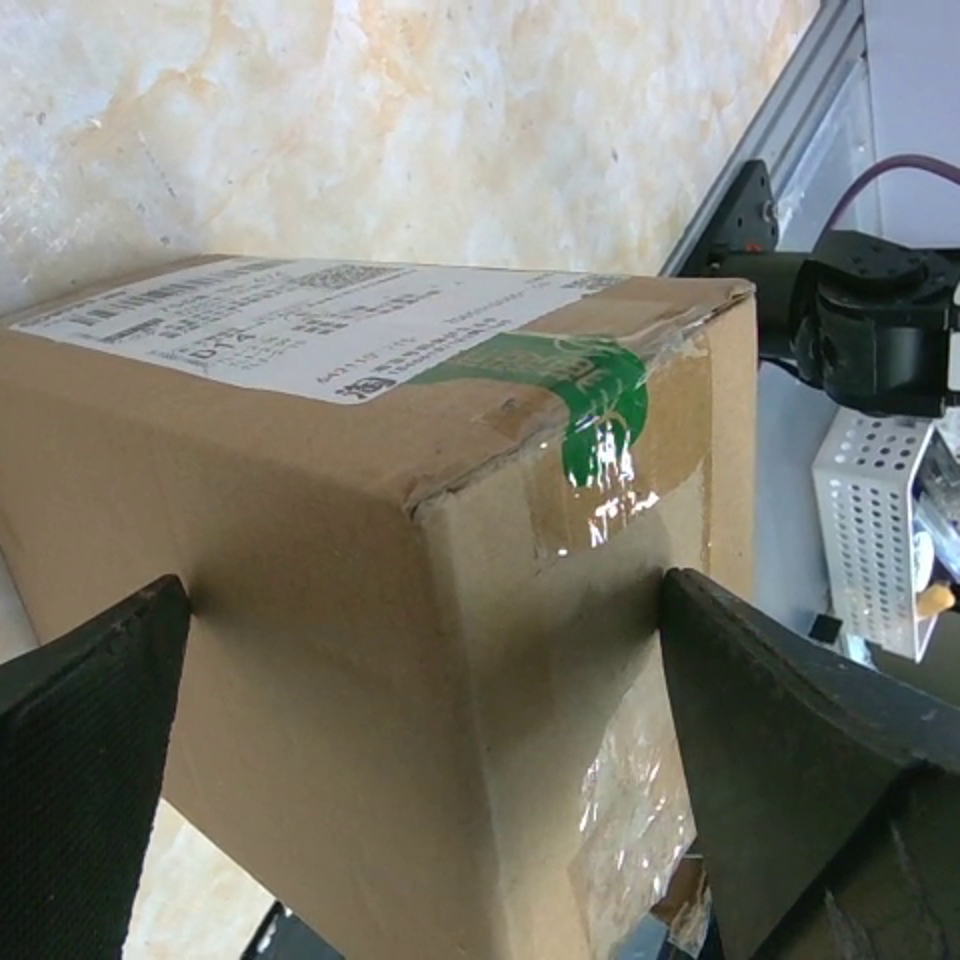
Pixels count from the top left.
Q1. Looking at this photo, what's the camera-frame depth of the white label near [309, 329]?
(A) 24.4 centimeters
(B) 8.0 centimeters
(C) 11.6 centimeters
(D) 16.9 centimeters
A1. D

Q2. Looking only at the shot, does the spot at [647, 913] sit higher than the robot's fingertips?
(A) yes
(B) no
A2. B

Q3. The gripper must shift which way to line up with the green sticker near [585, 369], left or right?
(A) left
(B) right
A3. B

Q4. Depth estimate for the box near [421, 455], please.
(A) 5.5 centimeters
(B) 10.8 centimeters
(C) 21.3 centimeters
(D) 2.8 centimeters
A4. B

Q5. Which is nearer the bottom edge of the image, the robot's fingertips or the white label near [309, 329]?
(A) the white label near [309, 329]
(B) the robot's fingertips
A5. B

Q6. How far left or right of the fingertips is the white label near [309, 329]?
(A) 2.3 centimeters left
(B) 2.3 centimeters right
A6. A

